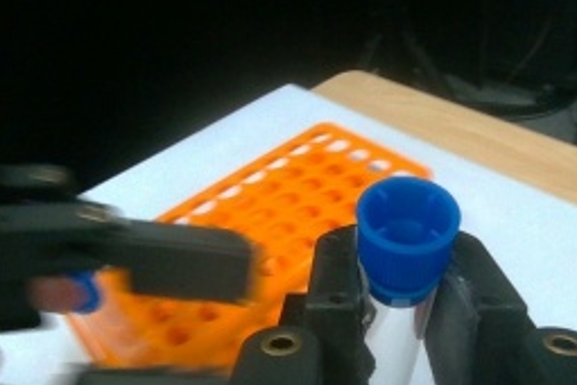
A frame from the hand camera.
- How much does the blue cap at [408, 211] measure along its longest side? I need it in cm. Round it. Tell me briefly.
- 2 cm or so.
